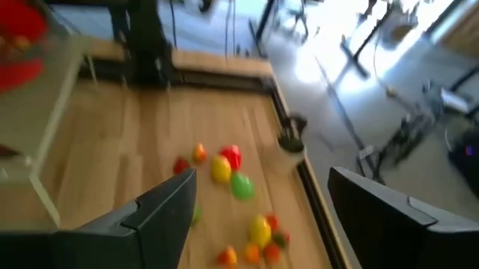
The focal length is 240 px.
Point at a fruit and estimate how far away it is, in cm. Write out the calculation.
Position in the image: (260, 229)
Opposite edges: (260, 215), (260, 246)
Size in the image = 246 - 215 = 31 px
Physical size: about 5.5 cm
Depth = focal length * physical size / size in the image = 240 * 5.5 / 31 = 42.6 cm
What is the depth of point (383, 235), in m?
0.07
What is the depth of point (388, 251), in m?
0.07
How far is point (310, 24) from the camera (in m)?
3.33
